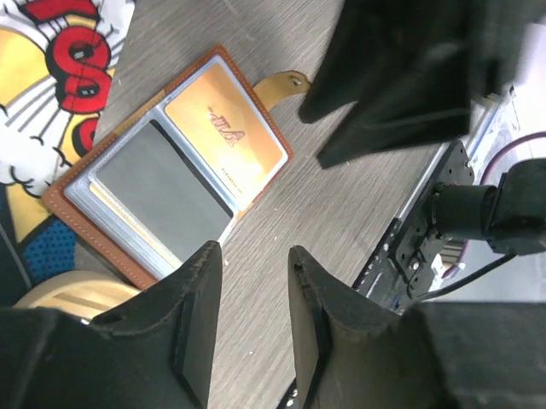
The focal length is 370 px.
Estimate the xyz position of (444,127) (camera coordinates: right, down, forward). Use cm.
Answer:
(8.9, -4.0, 19.4)

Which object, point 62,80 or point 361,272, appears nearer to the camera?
point 62,80

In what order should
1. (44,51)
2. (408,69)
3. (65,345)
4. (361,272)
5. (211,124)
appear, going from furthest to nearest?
(361,272) > (211,124) > (44,51) > (408,69) > (65,345)

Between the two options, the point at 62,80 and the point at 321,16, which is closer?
the point at 62,80

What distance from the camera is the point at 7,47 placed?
174mm

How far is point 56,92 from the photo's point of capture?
7.68 inches

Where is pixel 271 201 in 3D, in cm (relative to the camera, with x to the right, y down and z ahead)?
(-0.1, -0.2, 29.9)

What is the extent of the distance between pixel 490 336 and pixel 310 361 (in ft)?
0.219

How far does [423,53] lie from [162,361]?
145mm

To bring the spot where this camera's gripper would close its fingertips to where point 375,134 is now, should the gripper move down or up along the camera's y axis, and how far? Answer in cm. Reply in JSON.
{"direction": "up", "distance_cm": 5.6}

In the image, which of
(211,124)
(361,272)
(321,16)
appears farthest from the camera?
(361,272)

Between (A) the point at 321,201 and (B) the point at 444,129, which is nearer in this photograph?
(B) the point at 444,129

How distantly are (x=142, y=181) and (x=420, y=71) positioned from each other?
0.504ft

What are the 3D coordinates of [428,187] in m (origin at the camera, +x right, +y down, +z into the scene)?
(0.184, -0.021, 0.442)

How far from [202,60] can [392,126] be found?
0.138m

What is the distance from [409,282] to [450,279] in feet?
0.348

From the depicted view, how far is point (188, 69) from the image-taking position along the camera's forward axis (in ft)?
0.800

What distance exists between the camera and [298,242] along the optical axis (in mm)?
319

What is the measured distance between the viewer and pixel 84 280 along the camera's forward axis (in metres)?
0.173

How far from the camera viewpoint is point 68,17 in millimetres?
196

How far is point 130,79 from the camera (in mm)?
225

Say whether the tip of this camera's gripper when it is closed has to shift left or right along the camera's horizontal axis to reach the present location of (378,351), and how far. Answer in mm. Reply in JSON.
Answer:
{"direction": "right", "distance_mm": 21}

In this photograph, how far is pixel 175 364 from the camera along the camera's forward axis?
0.077 metres

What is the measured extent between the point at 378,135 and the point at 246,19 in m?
0.153

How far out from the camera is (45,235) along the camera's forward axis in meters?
0.188

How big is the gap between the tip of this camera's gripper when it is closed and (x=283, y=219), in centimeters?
16.0

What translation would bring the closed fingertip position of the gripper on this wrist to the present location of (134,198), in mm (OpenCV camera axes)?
(-71, -22, 57)
